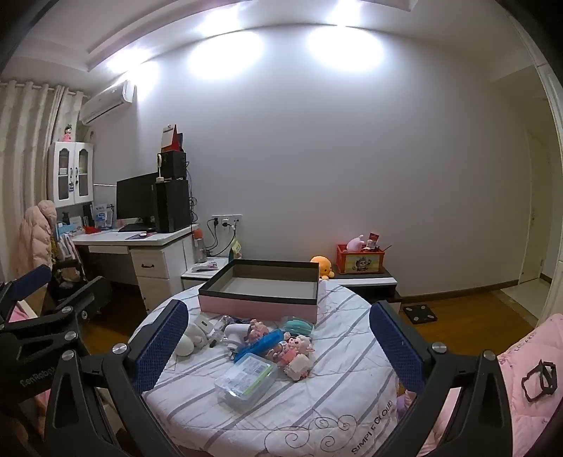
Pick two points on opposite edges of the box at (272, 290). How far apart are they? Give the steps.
Physical size ≈ 31.2 cm
Edges: (200, 287), (317, 292)
Size in pixels = √((317 - 200)² + (292 - 287)²) = 117 px
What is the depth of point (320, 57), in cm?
129.3
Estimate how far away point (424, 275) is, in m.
1.605
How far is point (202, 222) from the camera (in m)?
1.713
